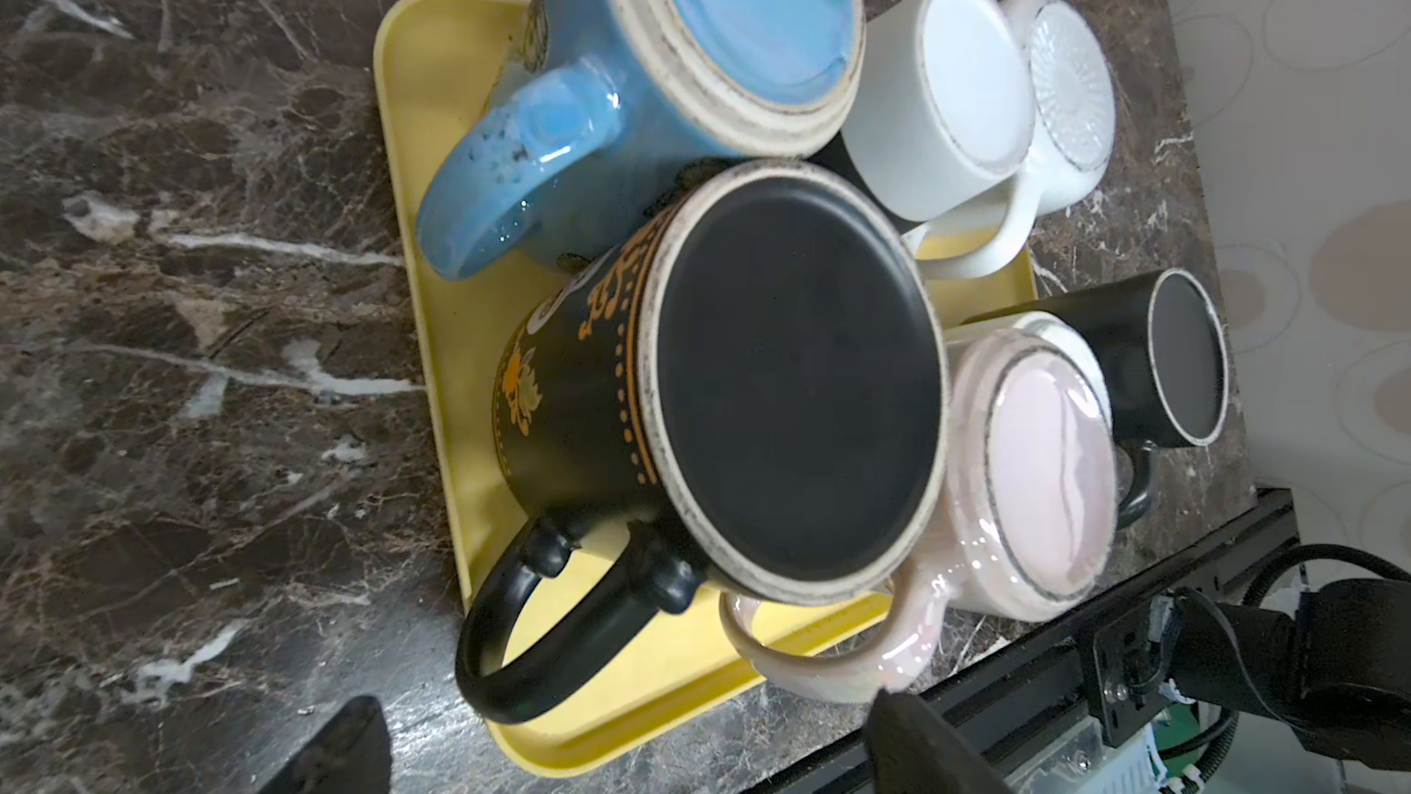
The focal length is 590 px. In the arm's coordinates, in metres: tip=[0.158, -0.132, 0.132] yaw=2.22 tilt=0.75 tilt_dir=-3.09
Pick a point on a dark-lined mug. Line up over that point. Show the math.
Dark-lined mug: at (1149, 321)
Going straight down, the gripper lands at: (474, 617)
Error right in the picture: about 0.282 m
Error up in the picture: about 0.104 m
Picture right, in the arm's axes = (cos(yaw), sin(yaw)) = (cos(2.22), sin(2.22)) = (-0.605, 0.797)
Picture up, in the arm's axes = (-sin(yaw), cos(yaw)) = (-0.797, -0.605)
Move = error right * picture right + error up * picture up = 0.282 * (-0.605, 0.797) + 0.104 * (-0.797, -0.605) = (-0.253, 0.162) m
Goal = tip + move = (0.158, -0.132) + (-0.253, 0.162) = (-0.095, 0.030) m
Distance to move = sqrt((-0.253)^2 + 0.162^2) = 0.300 m
Lined up to begin with (within 0.02 m)? 0.300 >= 0.02, so no
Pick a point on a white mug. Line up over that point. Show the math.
White mug: at (1014, 544)
Going straight down, the gripper lands at: (474, 617)
Error right in the picture: about 0.131 m
Error up in the picture: about 0.021 m
Picture right, in the arm's axes = (cos(yaw), sin(yaw)) = (cos(2.22), sin(2.22)) = (-0.605, 0.797)
Picture up, in the arm's axes = (-sin(yaw), cos(yaw)) = (-0.797, -0.605)
Move = error right * picture right + error up * picture up = 0.131 * (-0.605, 0.797) + 0.021 * (-0.797, -0.605) = (-0.096, 0.092) m
Goal = tip + move = (0.158, -0.132) + (-0.096, 0.092) = (0.062, -0.040) m
Distance to move = sqrt((-0.096)^2 + 0.092^2) = 0.133 m
Lined up to begin with (within 0.02 m)? 0.133 >= 0.02, so no
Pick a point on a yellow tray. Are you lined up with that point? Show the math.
Yellow tray: at (446, 32)
Going straight down, the gripper lands at: (474, 617)
Error right in the picture: about -0.010 m
Error up in the picture: about 0.193 m
Picture right, in the arm's axes = (cos(yaw), sin(yaw)) = (cos(2.22), sin(2.22)) = (-0.605, 0.797)
Picture up, in the arm's axes = (-sin(yaw), cos(yaw)) = (-0.797, -0.605)
Move = error right * picture right + error up * picture up = -0.010 * (-0.605, 0.797) + 0.193 * (-0.797, -0.605) = (-0.148, -0.125) m
Goal = tip + move = (0.158, -0.132) + (-0.148, -0.125) = (0.010, -0.257) m
Distance to move = sqrt((-0.148)^2 + (-0.125)^2) = 0.194 m
Lined up (within 0.02 m)? 0.194 >= 0.02, so no
